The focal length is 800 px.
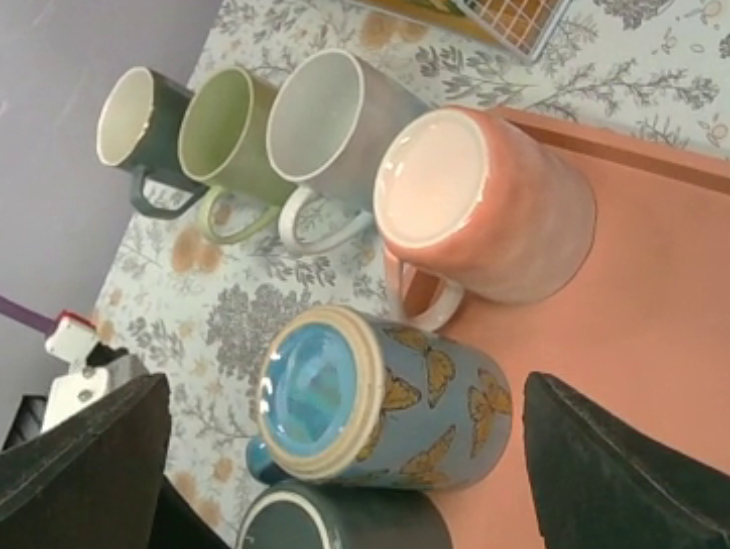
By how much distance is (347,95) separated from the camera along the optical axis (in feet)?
1.649

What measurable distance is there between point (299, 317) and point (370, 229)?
7.31 inches

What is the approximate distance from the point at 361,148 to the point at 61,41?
426mm

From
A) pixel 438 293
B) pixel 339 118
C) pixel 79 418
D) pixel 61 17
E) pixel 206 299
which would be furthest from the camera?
pixel 61 17

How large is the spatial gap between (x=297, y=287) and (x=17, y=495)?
1.693 ft

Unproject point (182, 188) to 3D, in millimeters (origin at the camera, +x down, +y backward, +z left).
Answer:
(-69, -636, 147)

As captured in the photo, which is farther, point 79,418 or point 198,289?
point 198,289

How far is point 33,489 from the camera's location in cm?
8.8

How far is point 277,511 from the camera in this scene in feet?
1.332

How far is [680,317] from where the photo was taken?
38.2 cm

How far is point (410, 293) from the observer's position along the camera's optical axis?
46.6cm

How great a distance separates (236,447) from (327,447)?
0.872 feet

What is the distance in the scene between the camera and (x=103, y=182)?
82.3 cm

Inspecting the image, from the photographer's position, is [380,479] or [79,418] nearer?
[79,418]

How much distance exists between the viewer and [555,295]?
43.1 cm

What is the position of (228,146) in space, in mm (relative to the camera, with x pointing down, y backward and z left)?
(-98, -609, 105)

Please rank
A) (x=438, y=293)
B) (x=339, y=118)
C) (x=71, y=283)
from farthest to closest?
1. (x=71, y=283)
2. (x=339, y=118)
3. (x=438, y=293)

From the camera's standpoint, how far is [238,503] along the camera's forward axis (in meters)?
0.588

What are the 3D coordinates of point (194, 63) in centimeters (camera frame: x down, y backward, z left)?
(-22.3, -84.0, 18.1)

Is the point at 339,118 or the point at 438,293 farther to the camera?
the point at 339,118

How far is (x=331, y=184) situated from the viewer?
49.3 centimetres

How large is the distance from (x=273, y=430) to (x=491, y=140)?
0.172 meters

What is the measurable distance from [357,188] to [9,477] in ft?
1.366
